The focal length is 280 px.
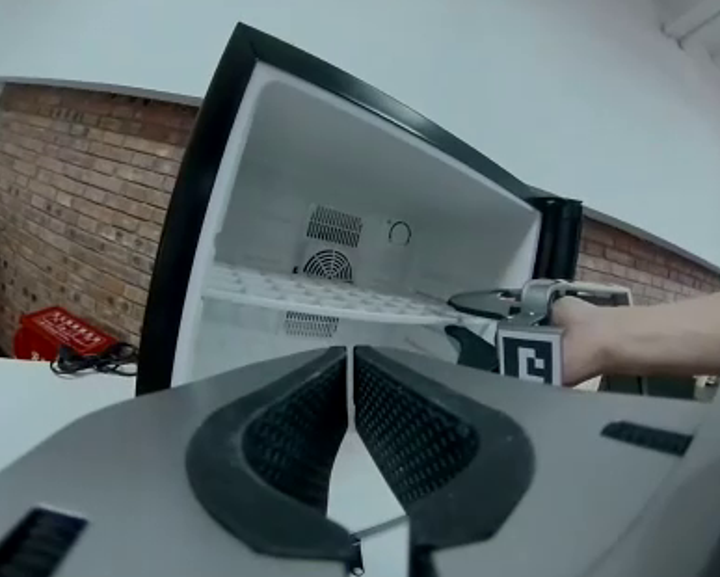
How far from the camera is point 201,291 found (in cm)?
15.4

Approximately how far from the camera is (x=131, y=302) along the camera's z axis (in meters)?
0.835

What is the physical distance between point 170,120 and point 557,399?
117.1 cm

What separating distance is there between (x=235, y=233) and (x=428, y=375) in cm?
32.3

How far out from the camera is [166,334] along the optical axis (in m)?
0.148

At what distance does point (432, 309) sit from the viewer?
13.97 inches

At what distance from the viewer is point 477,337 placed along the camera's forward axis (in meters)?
0.319

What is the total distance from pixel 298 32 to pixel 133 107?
2.314 feet

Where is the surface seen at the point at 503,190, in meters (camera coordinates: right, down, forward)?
(0.157, -0.099, 0.273)

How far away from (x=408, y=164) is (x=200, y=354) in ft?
1.163

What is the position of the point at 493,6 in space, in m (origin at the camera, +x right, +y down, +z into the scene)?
(0.530, -1.004, 0.649)

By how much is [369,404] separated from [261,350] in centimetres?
32.9

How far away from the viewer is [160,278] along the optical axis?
0.452ft

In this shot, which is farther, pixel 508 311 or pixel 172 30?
pixel 172 30

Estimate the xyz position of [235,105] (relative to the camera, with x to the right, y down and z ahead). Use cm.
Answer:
(-7.2, -10.2, 12.8)

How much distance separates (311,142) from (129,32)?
1.133 metres

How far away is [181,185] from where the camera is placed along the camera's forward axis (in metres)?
0.128

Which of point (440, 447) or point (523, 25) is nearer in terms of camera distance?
point (440, 447)

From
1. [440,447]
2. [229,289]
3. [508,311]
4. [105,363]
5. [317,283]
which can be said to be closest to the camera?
[440,447]

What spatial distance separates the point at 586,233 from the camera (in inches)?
37.90

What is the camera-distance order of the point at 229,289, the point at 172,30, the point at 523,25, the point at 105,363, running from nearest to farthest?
the point at 229,289
the point at 105,363
the point at 172,30
the point at 523,25

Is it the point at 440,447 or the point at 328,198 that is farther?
the point at 328,198

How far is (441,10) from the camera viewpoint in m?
0.642
